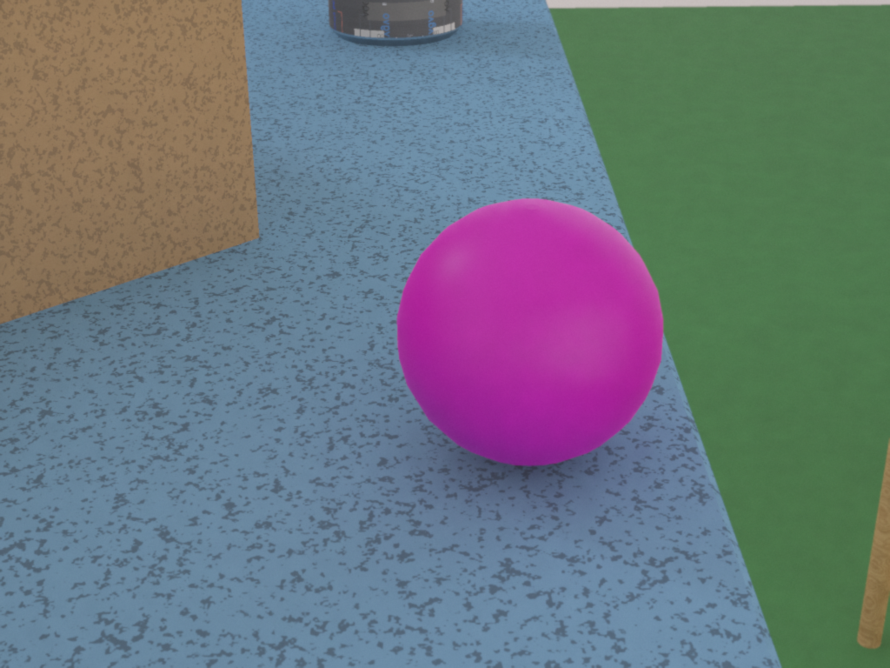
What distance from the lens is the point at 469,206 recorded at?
0.431 metres

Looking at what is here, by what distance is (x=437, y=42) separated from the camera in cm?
63.4

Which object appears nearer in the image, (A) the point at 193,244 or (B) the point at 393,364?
(B) the point at 393,364

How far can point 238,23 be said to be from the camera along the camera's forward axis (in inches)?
14.86

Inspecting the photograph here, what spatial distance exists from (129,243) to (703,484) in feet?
0.601

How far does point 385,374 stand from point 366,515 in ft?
0.203

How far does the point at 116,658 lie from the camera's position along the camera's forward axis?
0.230 metres

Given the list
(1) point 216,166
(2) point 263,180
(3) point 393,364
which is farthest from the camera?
(2) point 263,180

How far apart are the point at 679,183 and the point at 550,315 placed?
9.740 feet

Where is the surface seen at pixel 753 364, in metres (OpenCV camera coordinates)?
(0.540, 0.054, 2.298)

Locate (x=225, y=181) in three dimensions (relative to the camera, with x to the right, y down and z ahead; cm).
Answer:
(-6.6, -4.6, 39.2)

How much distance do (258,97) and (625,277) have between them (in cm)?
32.1

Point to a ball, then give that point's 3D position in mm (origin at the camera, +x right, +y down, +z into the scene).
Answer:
(529,331), at (16, 0, 253)

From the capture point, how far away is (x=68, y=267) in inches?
14.28

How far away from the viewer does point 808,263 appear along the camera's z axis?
8.870 ft

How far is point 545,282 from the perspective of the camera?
25.4 centimetres

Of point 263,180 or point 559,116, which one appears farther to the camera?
point 559,116

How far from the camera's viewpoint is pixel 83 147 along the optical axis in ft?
1.162
